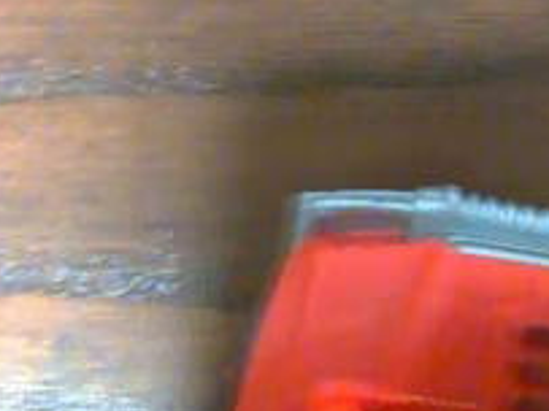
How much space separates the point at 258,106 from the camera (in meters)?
0.124

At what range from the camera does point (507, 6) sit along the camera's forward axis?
120 millimetres

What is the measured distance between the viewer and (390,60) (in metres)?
0.122

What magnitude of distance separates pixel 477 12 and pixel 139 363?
67 mm

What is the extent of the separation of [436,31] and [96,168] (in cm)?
5.0

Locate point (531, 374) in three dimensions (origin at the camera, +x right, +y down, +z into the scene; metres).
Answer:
(0.021, 0.014, 0.068)

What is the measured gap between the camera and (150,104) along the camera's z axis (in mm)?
126

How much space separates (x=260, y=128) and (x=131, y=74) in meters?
0.019

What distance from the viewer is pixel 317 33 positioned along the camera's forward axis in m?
0.123

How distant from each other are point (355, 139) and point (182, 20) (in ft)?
0.092

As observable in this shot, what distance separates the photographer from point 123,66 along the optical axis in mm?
127

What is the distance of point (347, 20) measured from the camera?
0.402 ft

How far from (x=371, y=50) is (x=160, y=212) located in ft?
0.119

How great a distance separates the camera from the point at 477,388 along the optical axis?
6.8 cm

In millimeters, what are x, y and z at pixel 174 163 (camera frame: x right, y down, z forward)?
(-13, -6, 125)

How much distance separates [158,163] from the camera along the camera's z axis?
12.6 cm

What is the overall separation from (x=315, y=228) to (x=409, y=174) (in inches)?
0.59

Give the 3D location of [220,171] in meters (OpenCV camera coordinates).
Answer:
(-0.007, -0.004, 0.124)
